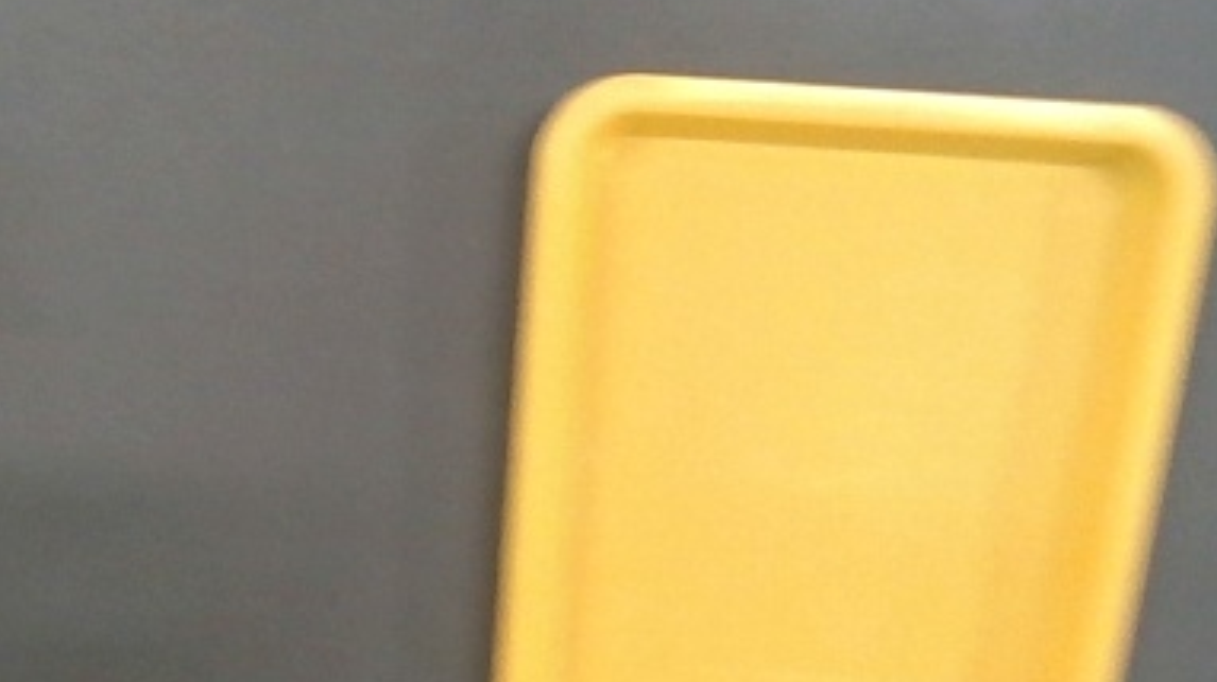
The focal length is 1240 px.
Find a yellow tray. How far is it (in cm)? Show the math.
Position in the image: (855, 345)
Opposite edges: (514, 447), (1156, 494)
Apparent span = sqrt((1156 - 514)^2 + (494 - 447)^2) = 644 px
Actual span: about 26.7 cm
Distance from the camera = focal length * actual span / apparent span = 1240 * 26.7 / 644 = 51.4 cm
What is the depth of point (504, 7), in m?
0.500
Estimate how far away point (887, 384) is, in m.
0.527
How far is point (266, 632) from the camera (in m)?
0.574
